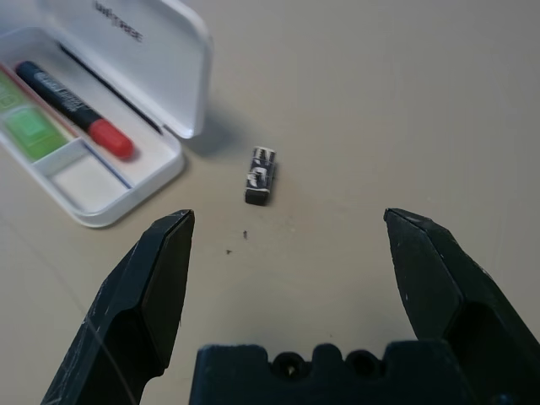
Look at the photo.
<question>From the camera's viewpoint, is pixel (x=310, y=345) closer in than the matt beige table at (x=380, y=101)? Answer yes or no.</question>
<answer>Yes</answer>
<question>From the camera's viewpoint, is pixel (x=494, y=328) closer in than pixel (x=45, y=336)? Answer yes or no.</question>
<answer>Yes</answer>
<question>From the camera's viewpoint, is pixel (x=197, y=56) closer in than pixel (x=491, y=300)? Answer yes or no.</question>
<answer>No</answer>
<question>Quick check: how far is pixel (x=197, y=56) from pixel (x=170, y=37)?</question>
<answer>About 0.027 m</answer>
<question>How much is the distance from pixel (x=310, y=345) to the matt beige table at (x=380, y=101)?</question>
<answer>About 0.228 m</answer>
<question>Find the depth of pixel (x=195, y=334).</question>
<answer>About 0.188 m</answer>
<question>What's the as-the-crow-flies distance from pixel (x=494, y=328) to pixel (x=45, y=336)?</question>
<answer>About 0.204 m</answer>
